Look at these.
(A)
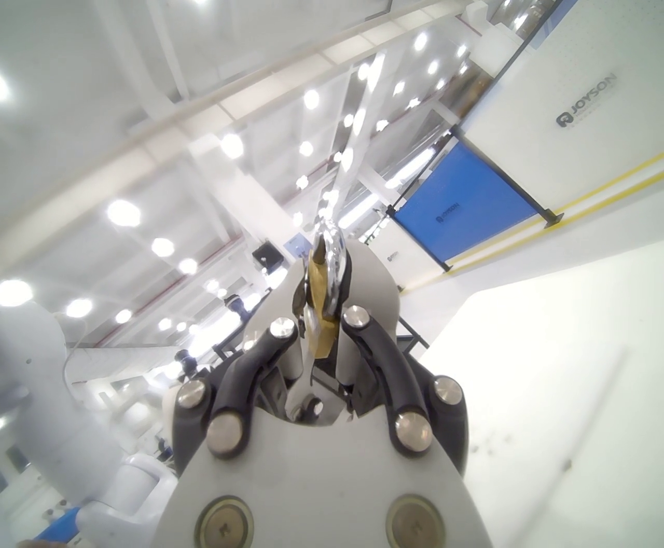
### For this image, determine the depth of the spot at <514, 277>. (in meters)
Approximately 1.87 m.

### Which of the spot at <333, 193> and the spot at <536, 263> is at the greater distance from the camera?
The spot at <333, 193> is the more distant one.

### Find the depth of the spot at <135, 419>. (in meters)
The camera is 5.07 m from the spot at <135, 419>.

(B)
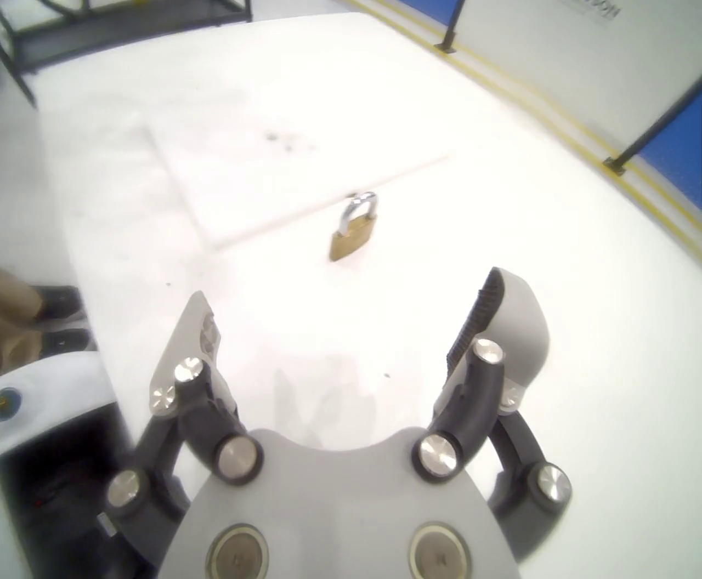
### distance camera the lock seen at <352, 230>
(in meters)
0.21 m, roughly.

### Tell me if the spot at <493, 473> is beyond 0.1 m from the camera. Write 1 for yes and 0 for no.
1

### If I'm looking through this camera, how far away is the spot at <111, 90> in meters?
It's 0.31 m away.

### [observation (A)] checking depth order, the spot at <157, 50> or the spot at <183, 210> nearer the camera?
the spot at <157, 50>

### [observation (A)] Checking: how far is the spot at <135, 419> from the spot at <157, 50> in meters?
~6.54 m

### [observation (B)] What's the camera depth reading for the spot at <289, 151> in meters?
Somewhere near 0.29 m.

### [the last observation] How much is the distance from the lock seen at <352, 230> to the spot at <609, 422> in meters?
I'd say 0.26 m.

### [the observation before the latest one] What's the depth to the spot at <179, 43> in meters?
Around 2.52 m.

